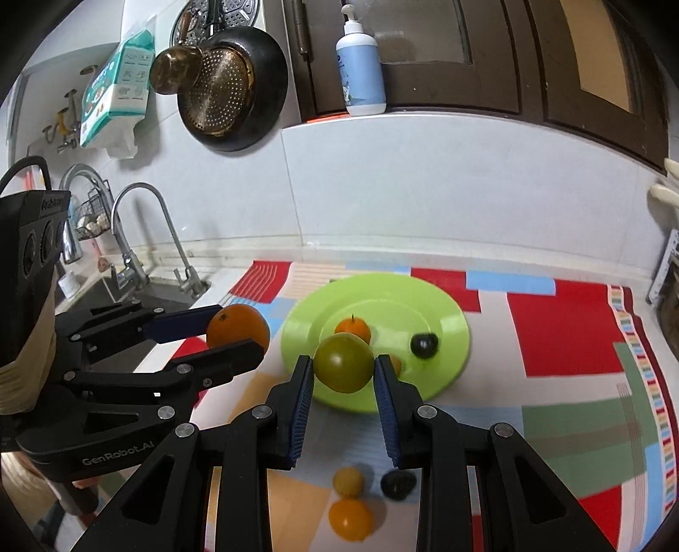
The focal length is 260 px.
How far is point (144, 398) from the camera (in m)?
0.078
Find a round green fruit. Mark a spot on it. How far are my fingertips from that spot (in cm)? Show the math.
Where the fingertips would meet: at (345, 364), depth ≈ 12.9 cm
Round green fruit: at (343, 365), depth ≈ 11.1 cm
Ahead = object depth − fingertip depth = 11.1 − 12.9 = -1.8 cm
Right of the fingertips ≈ -0.1 cm
Down from the fingertips ≈ -0.4 cm
Straight-line distance = √(ahead² + right² + down²) = √((-1.8)² + (-0.1)² + (-0.4)²) = 1.8 cm
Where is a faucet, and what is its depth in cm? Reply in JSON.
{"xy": [131, 263], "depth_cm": 51.6}
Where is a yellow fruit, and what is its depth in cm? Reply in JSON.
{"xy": [349, 480], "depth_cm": 16.0}
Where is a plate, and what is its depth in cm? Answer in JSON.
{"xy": [446, 339], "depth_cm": 27.3}
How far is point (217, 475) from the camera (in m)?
0.189
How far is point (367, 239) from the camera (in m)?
0.409
